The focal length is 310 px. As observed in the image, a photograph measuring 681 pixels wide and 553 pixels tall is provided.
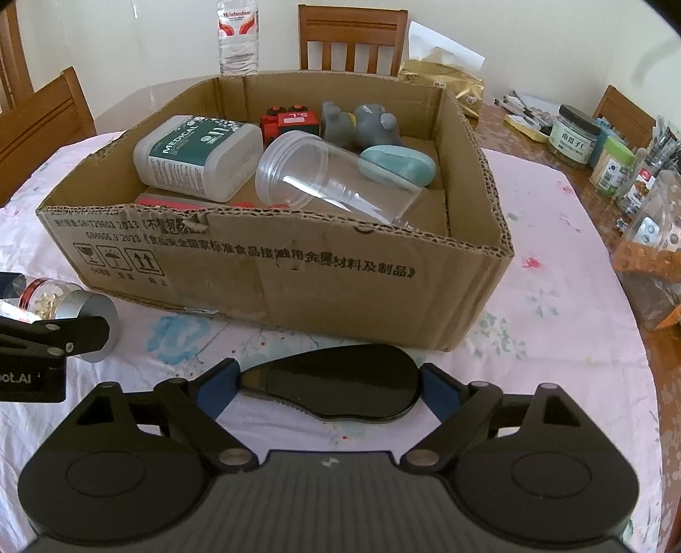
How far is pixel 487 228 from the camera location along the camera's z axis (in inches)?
4.80

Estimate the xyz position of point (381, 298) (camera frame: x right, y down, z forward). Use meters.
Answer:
(0.021, 0.003, 0.128)

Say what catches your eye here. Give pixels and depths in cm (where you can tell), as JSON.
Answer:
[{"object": "cardboard box", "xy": [340, 272], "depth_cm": 12.0}, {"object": "mint case", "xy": [400, 164], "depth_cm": 20.9}, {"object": "clear cup", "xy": [336, 179]}, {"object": "red toy", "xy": [293, 121], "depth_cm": 24.4}, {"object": "grey toy", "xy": [361, 123], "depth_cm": 23.4}]

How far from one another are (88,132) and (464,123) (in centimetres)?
59.0

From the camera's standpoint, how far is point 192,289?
0.490 ft

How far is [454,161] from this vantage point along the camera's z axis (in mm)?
201

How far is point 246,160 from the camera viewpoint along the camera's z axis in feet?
0.674

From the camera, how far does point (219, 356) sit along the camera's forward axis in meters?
0.159

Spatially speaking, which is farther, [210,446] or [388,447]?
[388,447]

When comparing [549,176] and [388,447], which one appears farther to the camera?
[549,176]

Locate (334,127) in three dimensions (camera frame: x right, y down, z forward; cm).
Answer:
(0.4, -13.3, 23.2)

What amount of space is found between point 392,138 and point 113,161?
0.222m

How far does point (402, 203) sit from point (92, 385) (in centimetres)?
19.7

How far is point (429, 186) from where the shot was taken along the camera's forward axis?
224 millimetres

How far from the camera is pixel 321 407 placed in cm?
13.3

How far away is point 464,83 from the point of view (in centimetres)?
34.8

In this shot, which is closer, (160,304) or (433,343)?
(433,343)

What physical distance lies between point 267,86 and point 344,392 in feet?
0.995
